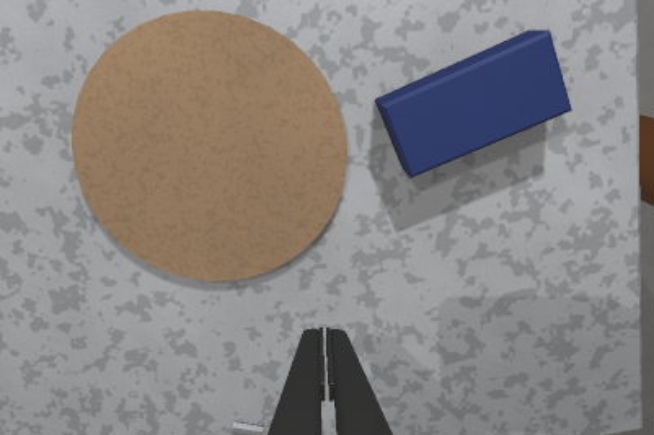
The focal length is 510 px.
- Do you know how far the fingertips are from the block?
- About 0.086 meters.
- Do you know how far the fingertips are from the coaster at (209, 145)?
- About 0.080 meters.
